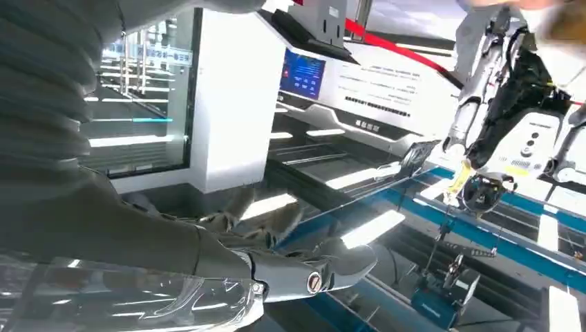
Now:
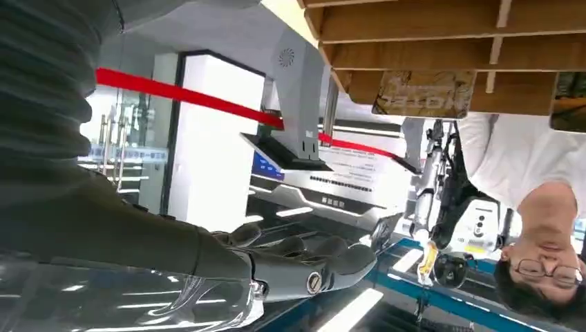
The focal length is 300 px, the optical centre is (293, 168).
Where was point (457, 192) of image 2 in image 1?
[510, 104]
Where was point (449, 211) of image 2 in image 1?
[495, 125]
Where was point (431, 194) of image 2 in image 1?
[477, 104]
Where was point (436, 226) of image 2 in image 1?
[475, 143]
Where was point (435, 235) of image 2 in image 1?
[472, 153]
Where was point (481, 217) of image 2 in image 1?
[535, 134]
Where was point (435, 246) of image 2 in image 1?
[469, 165]
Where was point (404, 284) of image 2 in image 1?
[429, 210]
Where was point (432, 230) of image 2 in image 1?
[469, 147]
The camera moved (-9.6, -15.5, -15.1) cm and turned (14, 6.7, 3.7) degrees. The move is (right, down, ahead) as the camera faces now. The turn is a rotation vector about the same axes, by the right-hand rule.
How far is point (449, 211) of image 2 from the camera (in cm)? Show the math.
In image 1: (495, 125)
Lens distortion: small
Without the rotation = (495, 125) rotated by (-14, -6.7, -3.7) degrees = (445, 188)
Parallax in y = 188 - 211 = -23 px
Pixels from centre = 188 - 168 = 20 px
Depth = (focal length × move down - pixels from centre × move ahead) / parallax = (300 × (-15.5) - 20 × (-15.1)) / (-23) = (-4650 - (-302)) / (-23) = -4348 / (-23) = 189.0 cm
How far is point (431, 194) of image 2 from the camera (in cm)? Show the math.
In image 1: (477, 104)
Lens distortion: small
Without the rotation = (477, 104) rotated by (-14, -6.7, -3.7) degrees = (426, 170)
Parallax in y = 170 - 194 = -24 px
Pixels from centre = 170 - 168 = 2 px
Depth = (focal length × move down - pixels from centre × move ahead) / parallax = (300 × (-15.5) - 2 × (-15.1)) / (-24) = (-4650 - (-30.2)) / (-24) = -4619.8 / (-24) = 192.5 cm
